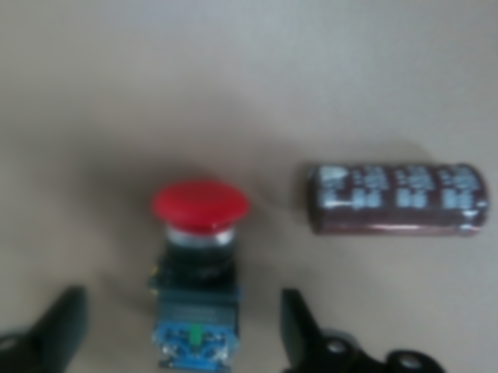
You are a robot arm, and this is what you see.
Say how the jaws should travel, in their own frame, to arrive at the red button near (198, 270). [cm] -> 0.6 centimetres right; 2.3 centimetres up; 2.1 centimetres back.
